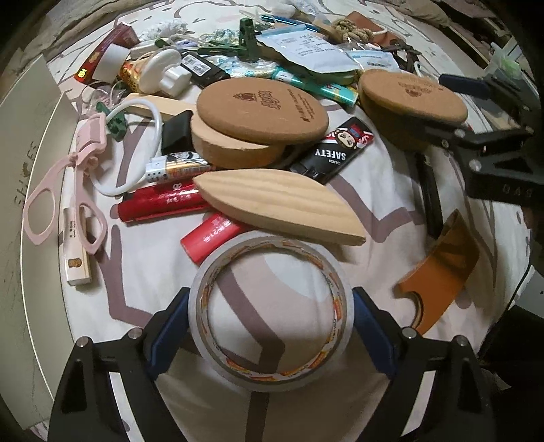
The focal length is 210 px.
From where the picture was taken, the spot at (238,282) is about 4.6 inches away.
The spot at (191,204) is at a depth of 4.7 inches.
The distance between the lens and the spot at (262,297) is 4.6 inches.
